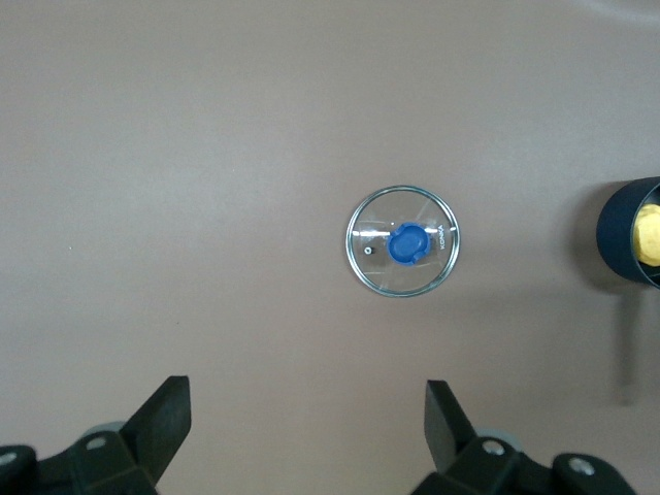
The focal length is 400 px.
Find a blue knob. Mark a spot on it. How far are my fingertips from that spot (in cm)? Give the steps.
Where the fingertips would meet: pixel (308, 403), depth ≈ 16.4 cm
Blue knob: pixel (408, 242), depth ≈ 55.4 cm
Forward = object depth - fingertip depth = 55.4 - 16.4 = 39.0 cm
Right of the fingertips ≈ 11.5 cm
Down from the fingertips ≈ -7.5 cm
Total distance = √(forward² + right² + down²) = √(39.0² + 11.5² + (-7.5)²) = 41.3 cm
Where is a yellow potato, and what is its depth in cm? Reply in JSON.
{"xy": [642, 227], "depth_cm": 55.3}
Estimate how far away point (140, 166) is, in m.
0.617
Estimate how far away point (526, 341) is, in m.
0.623
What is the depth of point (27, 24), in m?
0.604
